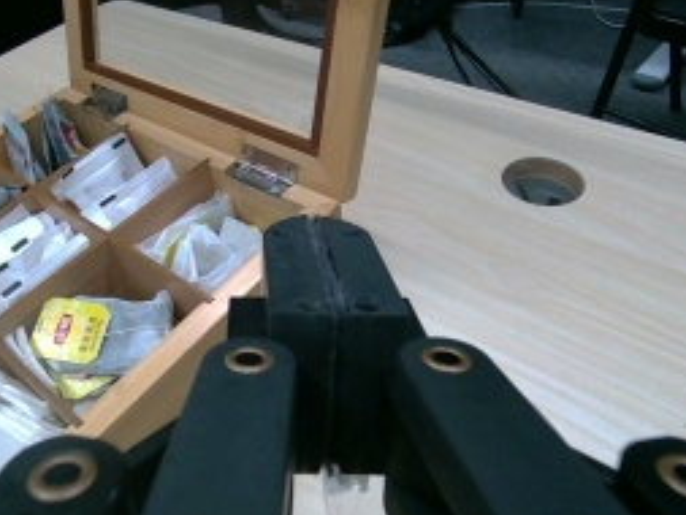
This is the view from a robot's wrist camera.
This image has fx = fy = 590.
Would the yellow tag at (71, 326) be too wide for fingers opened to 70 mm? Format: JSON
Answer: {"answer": false}
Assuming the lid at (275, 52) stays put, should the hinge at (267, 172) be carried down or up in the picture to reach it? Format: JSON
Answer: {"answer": "up"}
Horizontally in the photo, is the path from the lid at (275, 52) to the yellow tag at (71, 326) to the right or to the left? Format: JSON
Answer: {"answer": "left"}
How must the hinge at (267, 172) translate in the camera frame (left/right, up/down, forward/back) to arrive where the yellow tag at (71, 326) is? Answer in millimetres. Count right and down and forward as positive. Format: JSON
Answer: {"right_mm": -88, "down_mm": 73, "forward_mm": -45}
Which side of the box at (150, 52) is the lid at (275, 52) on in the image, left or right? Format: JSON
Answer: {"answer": "right"}
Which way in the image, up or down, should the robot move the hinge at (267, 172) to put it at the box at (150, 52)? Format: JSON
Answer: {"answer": "up"}
